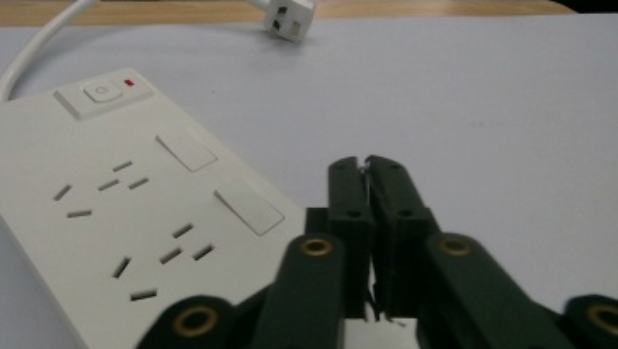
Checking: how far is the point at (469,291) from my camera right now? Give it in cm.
That's 6.0 cm.
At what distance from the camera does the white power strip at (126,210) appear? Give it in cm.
Depth: 14.6 cm.
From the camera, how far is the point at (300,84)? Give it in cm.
That's 26.8 cm.
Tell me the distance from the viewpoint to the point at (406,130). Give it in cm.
The depth is 24.7 cm.
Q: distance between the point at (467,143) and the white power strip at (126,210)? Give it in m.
Best guess: 0.207 m.
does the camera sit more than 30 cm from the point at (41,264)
no
